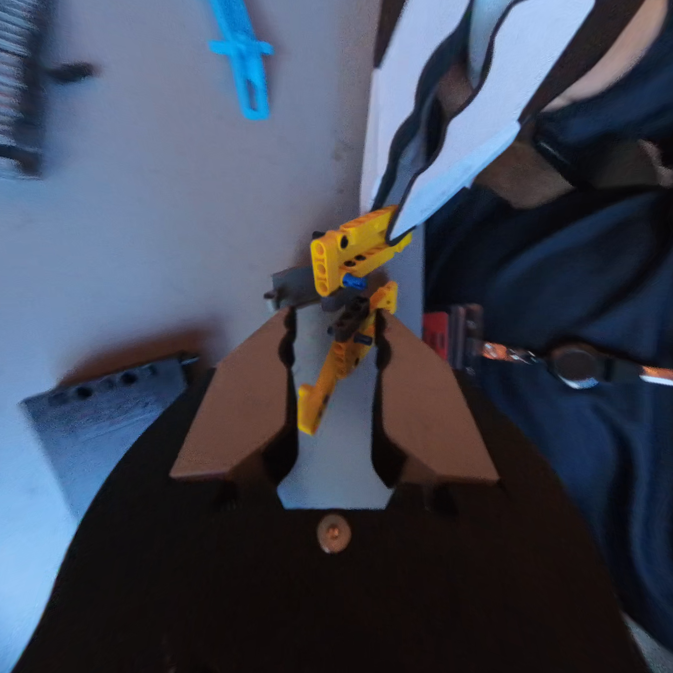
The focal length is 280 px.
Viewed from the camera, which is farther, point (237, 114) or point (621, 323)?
point (621, 323)

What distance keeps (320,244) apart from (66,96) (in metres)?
0.135

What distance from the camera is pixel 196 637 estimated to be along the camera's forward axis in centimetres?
3.9

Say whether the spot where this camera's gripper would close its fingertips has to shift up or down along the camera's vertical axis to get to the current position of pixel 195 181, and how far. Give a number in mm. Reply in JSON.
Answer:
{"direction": "up", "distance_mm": 66}

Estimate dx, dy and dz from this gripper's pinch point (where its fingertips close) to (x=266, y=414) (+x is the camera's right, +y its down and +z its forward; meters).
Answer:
(-0.019, 0.036, -0.075)

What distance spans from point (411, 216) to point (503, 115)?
0.156 ft

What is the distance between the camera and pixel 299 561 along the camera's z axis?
0.153 ft

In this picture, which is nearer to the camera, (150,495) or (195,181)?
(150,495)

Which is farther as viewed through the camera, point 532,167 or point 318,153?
point 532,167

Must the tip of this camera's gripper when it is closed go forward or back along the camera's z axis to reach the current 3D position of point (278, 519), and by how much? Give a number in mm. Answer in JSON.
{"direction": "back", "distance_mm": 101}

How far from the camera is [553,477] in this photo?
0.062 metres

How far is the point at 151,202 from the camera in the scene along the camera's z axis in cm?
14.1

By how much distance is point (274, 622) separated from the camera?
0.133 ft

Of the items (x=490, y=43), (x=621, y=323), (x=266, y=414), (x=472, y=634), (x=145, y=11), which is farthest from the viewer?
(x=621, y=323)

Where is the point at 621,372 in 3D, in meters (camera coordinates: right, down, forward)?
(0.182, 0.023, 0.180)

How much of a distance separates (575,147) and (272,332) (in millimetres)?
285

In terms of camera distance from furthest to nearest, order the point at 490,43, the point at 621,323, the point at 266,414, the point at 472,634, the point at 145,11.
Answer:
1. the point at 621,323
2. the point at 145,11
3. the point at 490,43
4. the point at 266,414
5. the point at 472,634

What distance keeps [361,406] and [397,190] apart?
150mm

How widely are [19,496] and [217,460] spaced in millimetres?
143

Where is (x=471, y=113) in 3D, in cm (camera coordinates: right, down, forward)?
(5.4, -8.9, 11.2)

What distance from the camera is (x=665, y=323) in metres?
0.182

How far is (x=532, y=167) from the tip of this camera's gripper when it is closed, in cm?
57.7

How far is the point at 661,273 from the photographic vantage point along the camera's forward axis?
185 millimetres

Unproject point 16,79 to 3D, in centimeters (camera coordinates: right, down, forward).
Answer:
(-12.9, -10.4, 11.4)

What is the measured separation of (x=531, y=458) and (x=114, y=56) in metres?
0.226

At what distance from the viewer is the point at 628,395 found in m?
0.186

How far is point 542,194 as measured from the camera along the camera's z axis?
229mm
